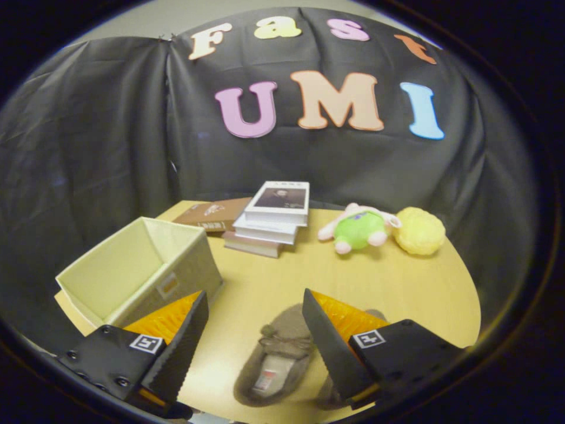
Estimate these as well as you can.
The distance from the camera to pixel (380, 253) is 47.9cm.
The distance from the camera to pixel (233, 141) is 90.3cm.
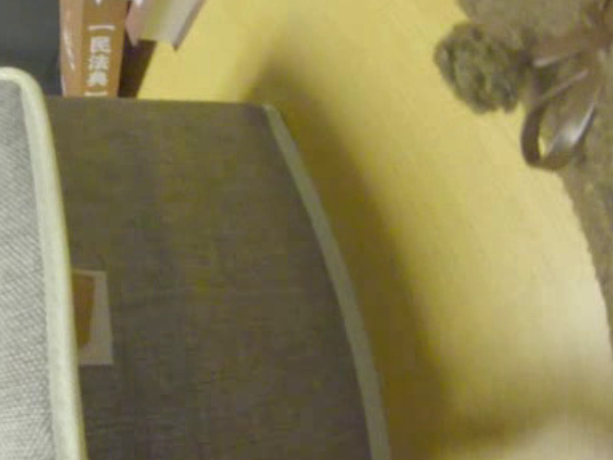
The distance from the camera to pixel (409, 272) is 24.7cm.
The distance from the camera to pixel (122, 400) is 16.1cm.
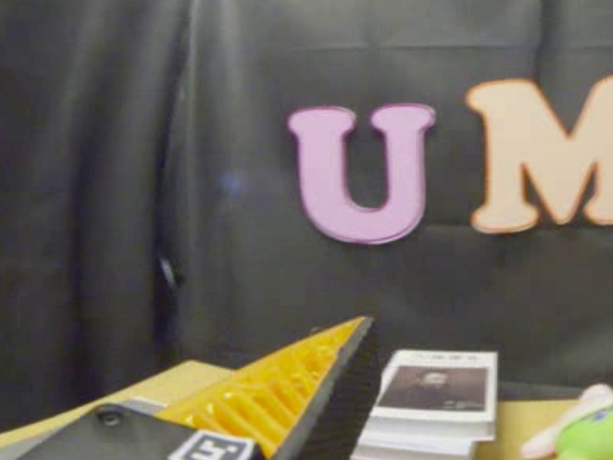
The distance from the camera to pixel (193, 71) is 124.0cm.
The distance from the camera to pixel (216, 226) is 124.6cm.
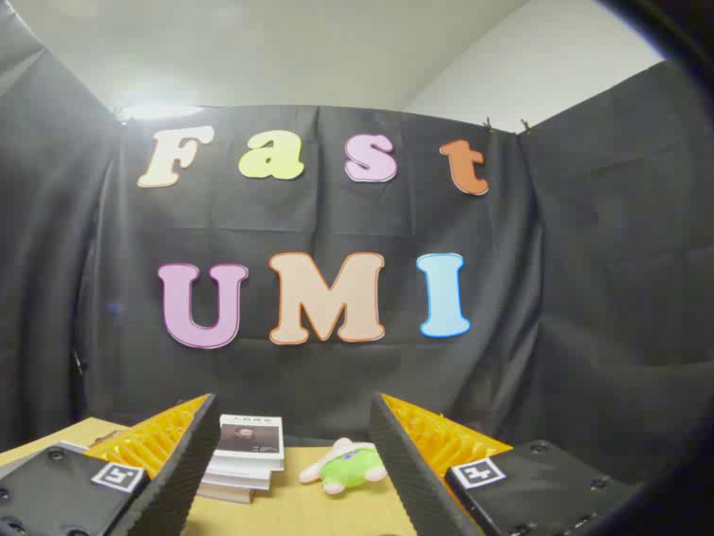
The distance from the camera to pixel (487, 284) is 111.9cm.
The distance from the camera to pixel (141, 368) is 84.6cm.
